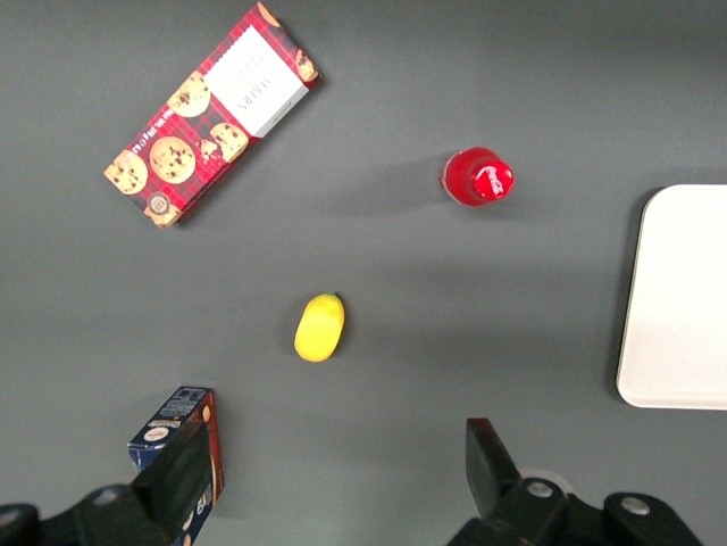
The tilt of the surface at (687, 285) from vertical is 90°.
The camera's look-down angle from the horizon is 76°.
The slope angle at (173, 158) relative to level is 1°.
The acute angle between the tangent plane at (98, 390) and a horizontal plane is 0°.
